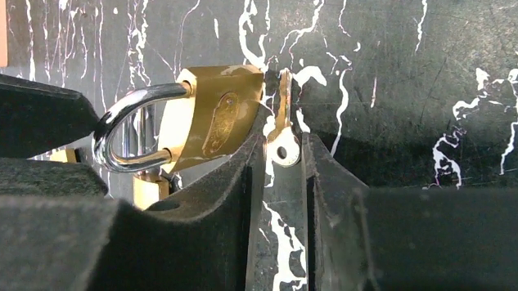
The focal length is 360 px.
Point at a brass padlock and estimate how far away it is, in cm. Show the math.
Location: (214, 95)
Edge pixels: (93, 147), (261, 95)
Size in pixels = √((261 - 93)² + (147 - 95)²) = 176 px
Physical size ≈ 7.1 cm
Distance from the camera = focal length × physical size / size in pixels = 360 × 7.1 / 176 = 14.5 cm
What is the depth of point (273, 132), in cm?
16.6
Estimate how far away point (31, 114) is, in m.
0.108
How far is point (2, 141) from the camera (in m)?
0.108
